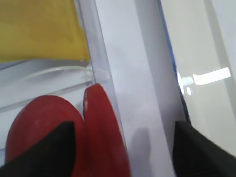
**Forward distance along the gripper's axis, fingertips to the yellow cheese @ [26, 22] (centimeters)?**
4.6 centimeters

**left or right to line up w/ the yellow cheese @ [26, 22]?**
Left

